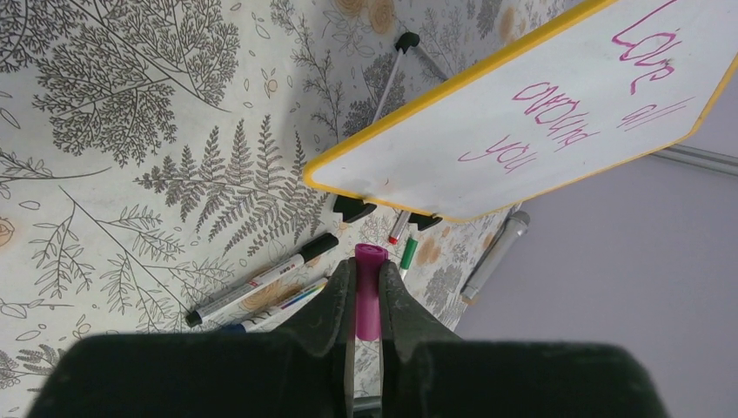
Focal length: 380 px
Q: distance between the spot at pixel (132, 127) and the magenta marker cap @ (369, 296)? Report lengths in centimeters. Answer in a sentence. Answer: A string stretched from the spot at pixel (132, 127) to the magenta marker cap @ (369, 296) would measure 15.3cm.
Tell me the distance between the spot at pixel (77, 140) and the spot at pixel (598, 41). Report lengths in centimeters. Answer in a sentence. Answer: A straight line from the spot at pixel (77, 140) to the spot at pixel (598, 41) would be 26.0cm long.
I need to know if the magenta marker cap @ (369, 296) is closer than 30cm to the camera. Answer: yes
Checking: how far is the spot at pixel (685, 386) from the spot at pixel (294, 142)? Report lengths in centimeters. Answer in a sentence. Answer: As the crow flies, the spot at pixel (685, 386) to the spot at pixel (294, 142) is 83.0cm.
